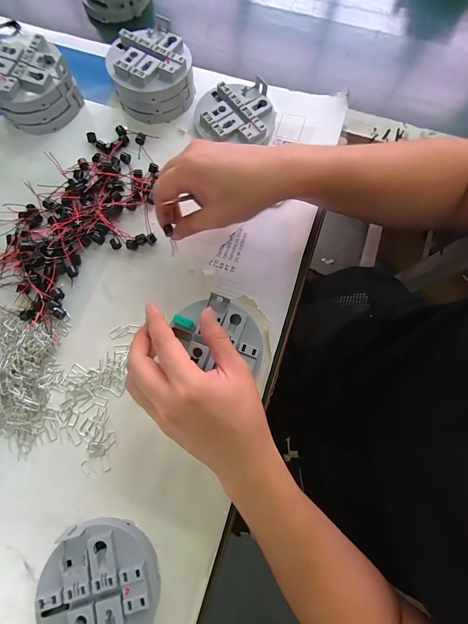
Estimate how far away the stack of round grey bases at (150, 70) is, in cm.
36.9
